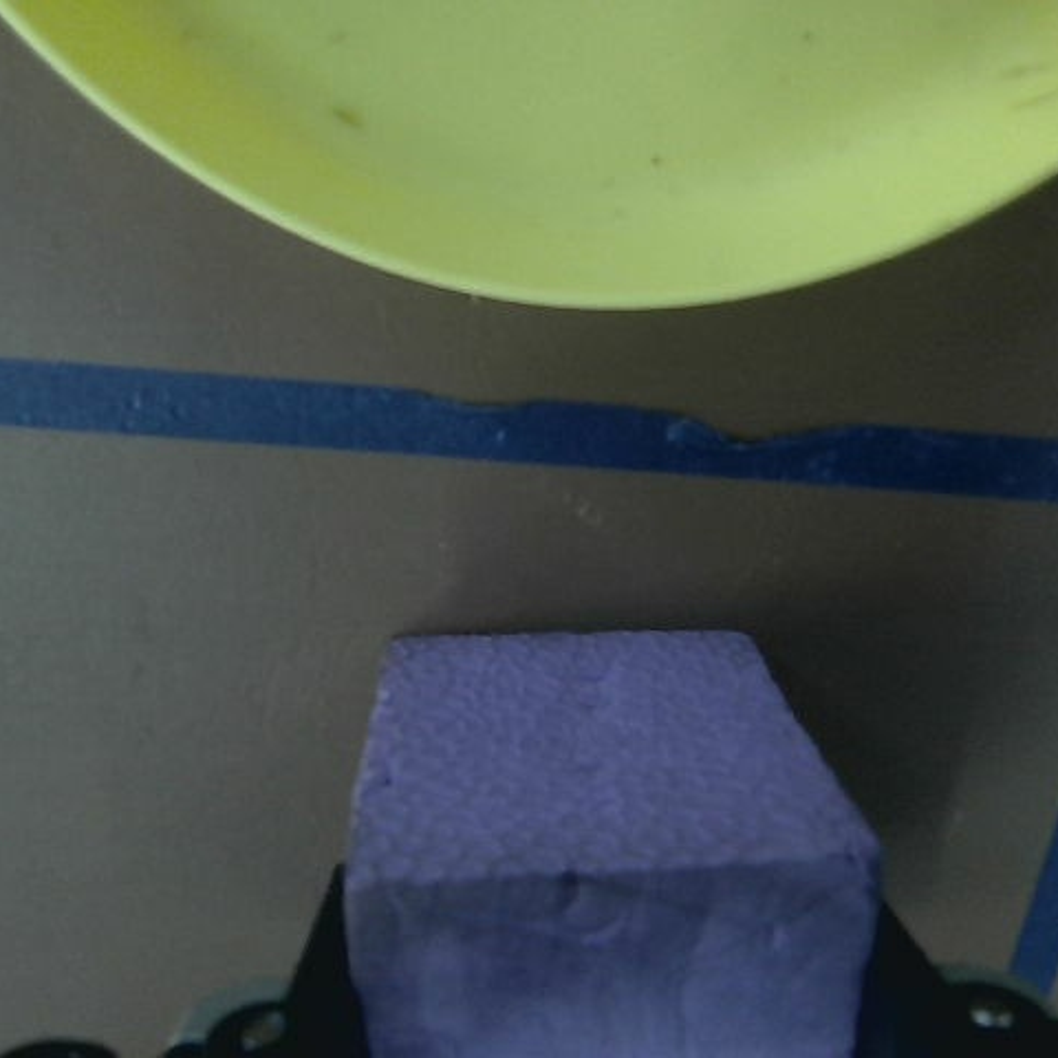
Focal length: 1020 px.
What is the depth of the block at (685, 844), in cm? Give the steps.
True size ~ 6.0 cm
Opposite edges: (351, 844), (878, 844)
Size in pixels = 878 - 351 = 527 px
Depth = focal length * true size / size in pixels = 1020 * 6.0 / 527 = 11.6 cm
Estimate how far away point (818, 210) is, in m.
0.134
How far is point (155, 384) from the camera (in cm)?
15.2
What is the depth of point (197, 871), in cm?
18.3
